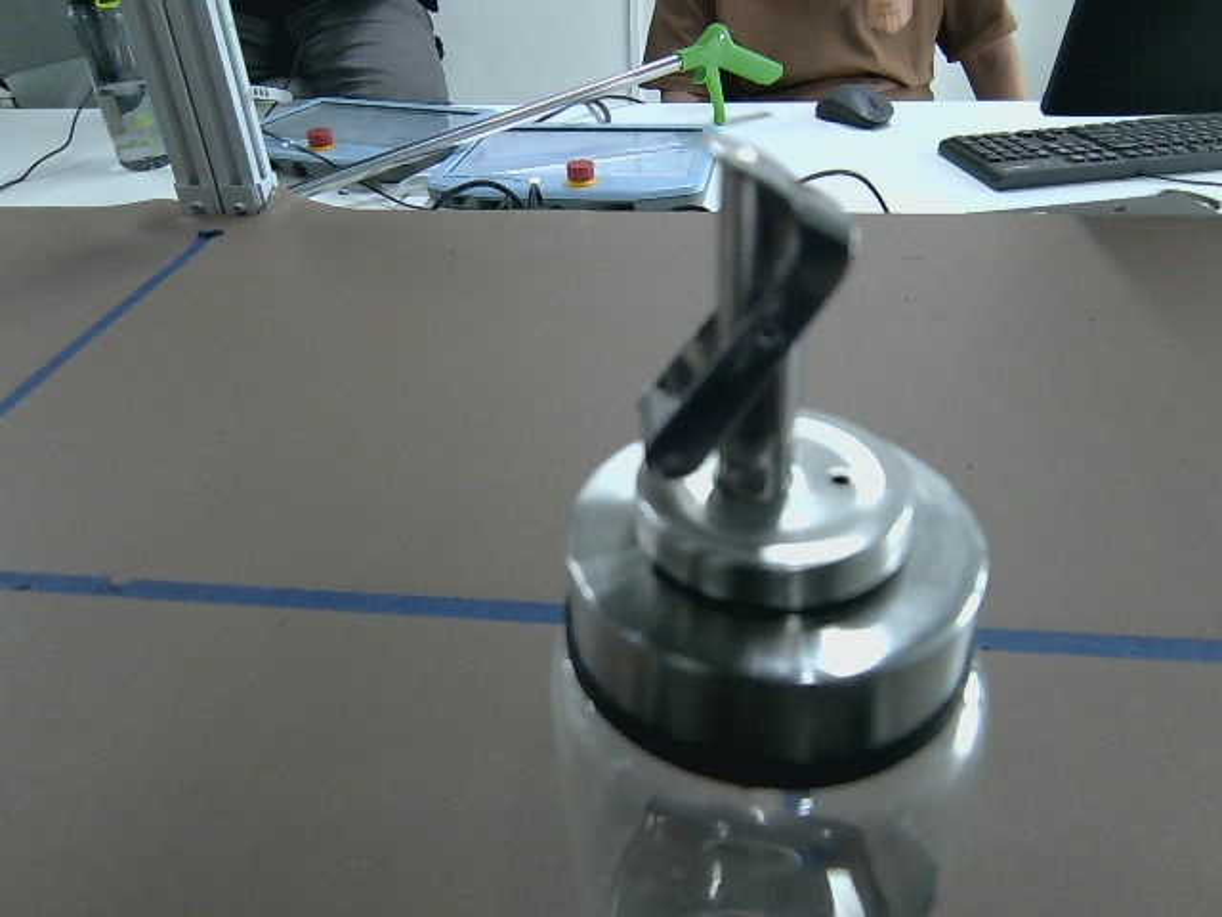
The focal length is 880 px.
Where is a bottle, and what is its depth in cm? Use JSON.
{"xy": [770, 686], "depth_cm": 9.2}
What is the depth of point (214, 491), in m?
0.388
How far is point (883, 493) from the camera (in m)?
0.102
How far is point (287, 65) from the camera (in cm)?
152.5
